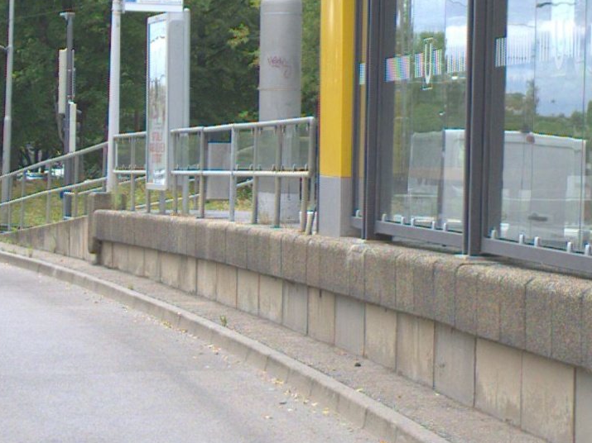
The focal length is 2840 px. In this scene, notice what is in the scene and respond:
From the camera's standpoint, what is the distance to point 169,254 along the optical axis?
3073 centimetres

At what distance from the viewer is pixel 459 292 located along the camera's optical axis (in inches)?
626

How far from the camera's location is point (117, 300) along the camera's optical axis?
2890cm

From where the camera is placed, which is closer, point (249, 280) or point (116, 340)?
point (116, 340)

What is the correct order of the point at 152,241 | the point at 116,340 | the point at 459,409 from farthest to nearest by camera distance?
the point at 152,241 > the point at 116,340 > the point at 459,409

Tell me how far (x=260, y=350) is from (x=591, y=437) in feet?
27.3

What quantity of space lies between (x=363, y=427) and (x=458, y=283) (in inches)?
38.0

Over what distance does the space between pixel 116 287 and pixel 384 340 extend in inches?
469

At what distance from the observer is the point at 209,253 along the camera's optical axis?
27.4m

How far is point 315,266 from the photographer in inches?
838

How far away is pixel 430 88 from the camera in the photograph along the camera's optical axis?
18.4 m

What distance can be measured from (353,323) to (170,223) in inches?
385

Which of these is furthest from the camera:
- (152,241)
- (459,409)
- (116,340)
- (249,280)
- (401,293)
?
(152,241)

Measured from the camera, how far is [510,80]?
15713 millimetres

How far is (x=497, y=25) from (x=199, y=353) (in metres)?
6.42

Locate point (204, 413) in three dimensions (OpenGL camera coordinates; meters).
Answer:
(-0.54, -1.14, -16.85)

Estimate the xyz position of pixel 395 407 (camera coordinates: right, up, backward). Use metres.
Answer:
(0.56, -1.04, -16.00)

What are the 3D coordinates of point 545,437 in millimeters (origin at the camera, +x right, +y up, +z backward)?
(1227, -1060, -14081)

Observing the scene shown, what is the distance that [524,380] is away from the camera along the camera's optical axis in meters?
14.7

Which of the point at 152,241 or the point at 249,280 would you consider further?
the point at 152,241

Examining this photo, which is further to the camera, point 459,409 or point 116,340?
point 116,340

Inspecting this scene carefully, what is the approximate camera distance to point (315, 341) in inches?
833

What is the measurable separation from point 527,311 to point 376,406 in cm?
222
